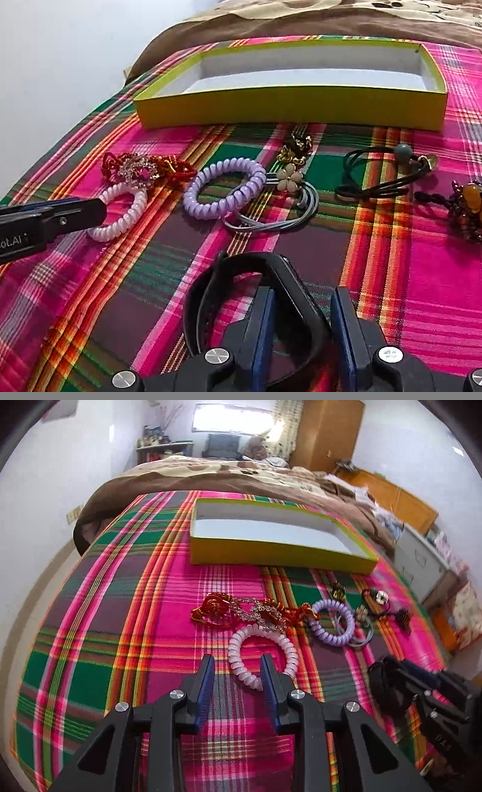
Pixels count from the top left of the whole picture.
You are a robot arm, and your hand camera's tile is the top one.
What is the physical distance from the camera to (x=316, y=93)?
0.216 meters

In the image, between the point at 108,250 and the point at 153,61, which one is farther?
the point at 153,61

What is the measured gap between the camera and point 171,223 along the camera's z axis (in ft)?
0.621

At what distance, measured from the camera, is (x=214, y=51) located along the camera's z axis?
379 mm

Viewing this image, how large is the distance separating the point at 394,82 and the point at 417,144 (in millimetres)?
118

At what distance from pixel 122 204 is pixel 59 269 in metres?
0.067

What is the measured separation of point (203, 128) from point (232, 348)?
0.218 meters

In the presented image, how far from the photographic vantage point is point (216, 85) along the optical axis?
35.0 cm

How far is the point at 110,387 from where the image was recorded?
0.207 feet

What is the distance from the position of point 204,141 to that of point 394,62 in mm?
229

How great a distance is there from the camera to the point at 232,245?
0.163m

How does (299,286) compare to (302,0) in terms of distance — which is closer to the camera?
(299,286)

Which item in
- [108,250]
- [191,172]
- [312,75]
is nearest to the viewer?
[108,250]

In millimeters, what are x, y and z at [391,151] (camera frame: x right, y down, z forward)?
(98, -31, 185)

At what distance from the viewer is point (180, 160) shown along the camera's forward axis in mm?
219

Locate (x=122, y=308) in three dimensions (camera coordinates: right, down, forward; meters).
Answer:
(-0.065, 0.057, 0.149)

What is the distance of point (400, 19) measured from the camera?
72.1 cm
